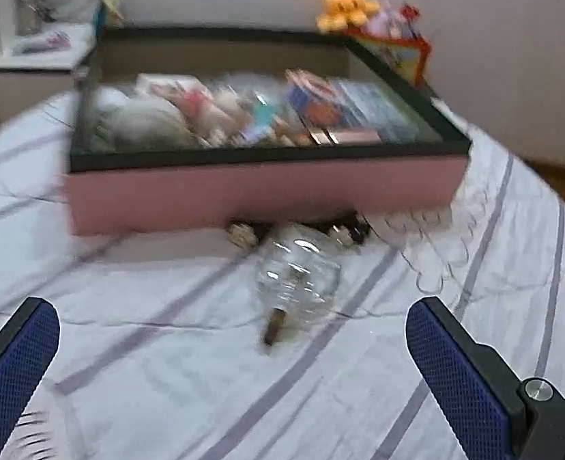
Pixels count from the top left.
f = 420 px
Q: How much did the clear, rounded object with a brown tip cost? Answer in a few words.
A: Can't tell from the photo
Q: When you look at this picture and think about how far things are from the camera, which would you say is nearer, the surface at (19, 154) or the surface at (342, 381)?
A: surface at (342, 381)
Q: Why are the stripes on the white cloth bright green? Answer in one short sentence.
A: The stripes on the white cloth aren't bright green; they are greyish purple.
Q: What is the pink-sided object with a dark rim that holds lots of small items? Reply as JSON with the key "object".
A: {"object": "box"}
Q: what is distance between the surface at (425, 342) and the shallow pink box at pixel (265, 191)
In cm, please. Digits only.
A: 16.9
